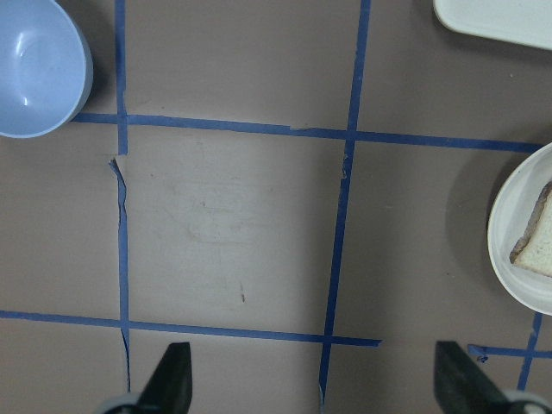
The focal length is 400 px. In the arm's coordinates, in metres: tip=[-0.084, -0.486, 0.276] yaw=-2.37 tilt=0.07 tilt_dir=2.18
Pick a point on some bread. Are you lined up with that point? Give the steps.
Bread: pixel (531, 252)
Going straight down, the gripper lands at: (294, 214)
Error right in the image ≈ 0.248 m
Error up in the image ≈ -0.040 m
Image right, in the arm's axes = (cos(yaw), sin(yaw)) = (cos(-2.37), sin(-2.37)) = (-0.717, -0.697)
Image up, in the arm's axes = (-sin(yaw), cos(yaw)) = (0.697, -0.717)
Move = error right × image right + error up × image up = 0.248 × (-0.717, -0.697) + (-0.040) × (0.697, -0.717) = (-0.206, -0.144) m
Target = tip + move = (-0.084, -0.486) + (-0.206, -0.144) = (-0.290, -0.630) m
Length of the move = √((-0.206)² + (-0.144)²) = 0.251 m
Lined up (within 0.02 m)? 0.251 ≥ 0.02, so no
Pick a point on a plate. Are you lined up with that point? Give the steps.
Plate: pixel (520, 21)
Going straight down, the gripper lands at: (294, 214)
Error right in the image ≈ 0.223 m
Error up in the image ≈ 0.190 m
Image right, in the arm's axes = (cos(yaw), sin(yaw)) = (cos(-2.37), sin(-2.37)) = (-0.717, -0.697)
Image up, in the arm's axes = (-sin(yaw), cos(yaw)) = (0.697, -0.717)
Move = error right × image right + error up × image up = 0.223 × (-0.717, -0.697) + 0.190 × (0.697, -0.717) = (-0.027, -0.292) m
Target = tip + move = (-0.084, -0.486) + (-0.027, -0.292) = (-0.111, -0.778) m
Length of the move = √((-0.027)² + (-0.292)²) = 0.293 m
Lined up (within 0.02 m)? 0.293 ≥ 0.02, so no
